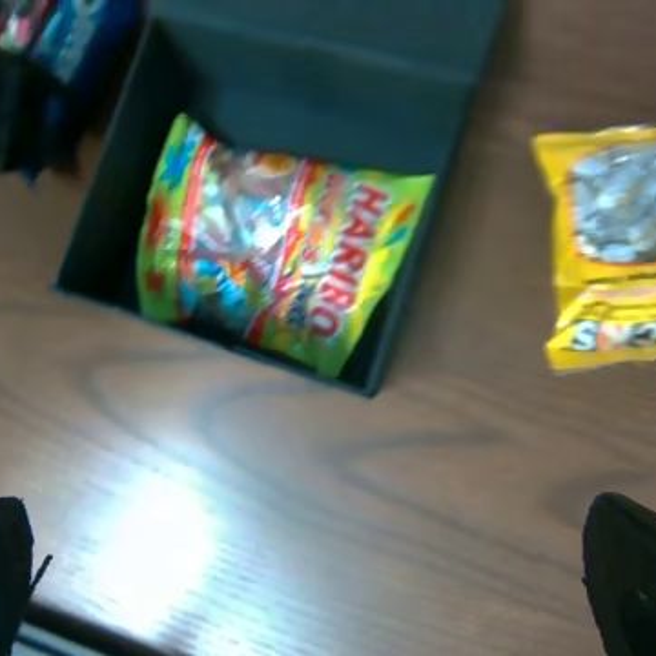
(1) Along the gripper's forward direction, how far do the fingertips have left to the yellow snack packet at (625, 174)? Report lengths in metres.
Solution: 0.278 metres
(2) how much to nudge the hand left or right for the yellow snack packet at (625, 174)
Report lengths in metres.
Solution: Right 0.189 metres
